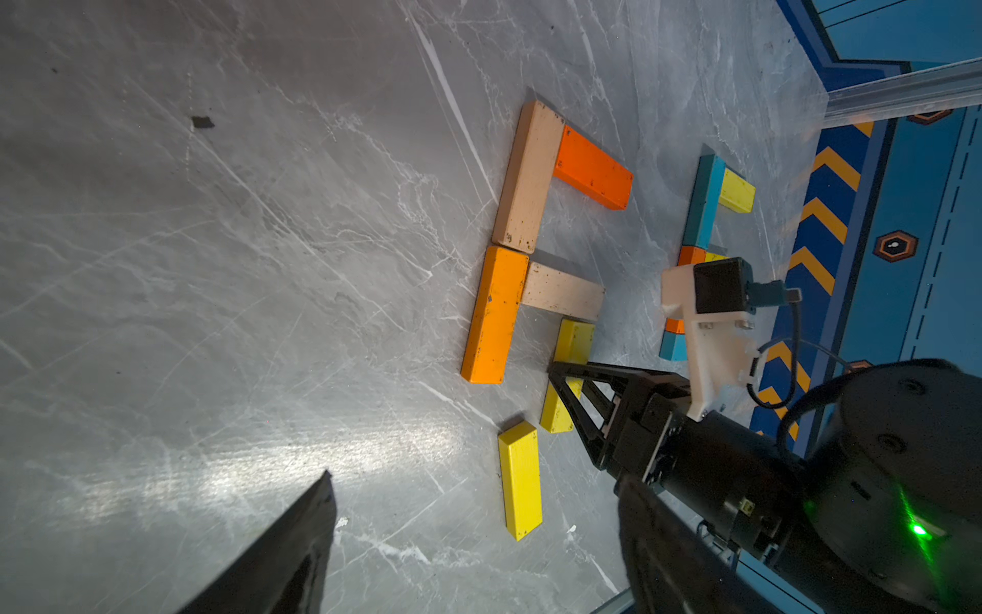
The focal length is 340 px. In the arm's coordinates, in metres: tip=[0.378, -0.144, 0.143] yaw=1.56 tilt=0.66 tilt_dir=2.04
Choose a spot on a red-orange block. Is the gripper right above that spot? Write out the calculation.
Red-orange block: pixel (593, 167)
Going straight down, the gripper lands at: (356, 360)
Error right in the image ~ 0.178 m
Error up in the image ~ 0.113 m
Image right, in the arm's axes = (cos(yaw), sin(yaw)) = (cos(1.56), sin(1.56)) = (0.011, 1.000)
Image up, in the arm's axes = (-sin(yaw), cos(yaw)) = (-1.000, 0.011)
Move = error right * image right + error up * image up = 0.178 * (0.011, 1.000) + 0.113 * (-1.000, 0.011) = (-0.111, 0.179) m
New position = tip + move = (0.378, -0.144) + (-0.111, 0.179) = (0.267, 0.035) m
Distance to move = sqrt((-0.111)**2 + 0.179**2) = 0.211 m
Lined up (within 0.02 m)? 0.211 >= 0.02, so no
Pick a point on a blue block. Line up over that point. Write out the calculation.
Blue block: pixel (704, 202)
Going straight down, the gripper lands at: (356, 360)
Error right in the image ~ 0.361 m
Error up in the image ~ 0.097 m
Image right, in the arm's axes = (cos(yaw), sin(yaw)) = (cos(1.56), sin(1.56)) = (0.011, 1.000)
Image up, in the arm's axes = (-sin(yaw), cos(yaw)) = (-1.000, 0.011)
Move = error right * image right + error up * image up = 0.361 * (0.011, 1.000) + 0.097 * (-1.000, 0.011) = (-0.093, 0.362) m
New position = tip + move = (0.378, -0.144) + (-0.093, 0.362) = (0.285, 0.218) m
Distance to move = sqrt((-0.093)**2 + 0.362**2) = 0.374 m
Lined up to begin with (within 0.02 m)? 0.374 >= 0.02, so no
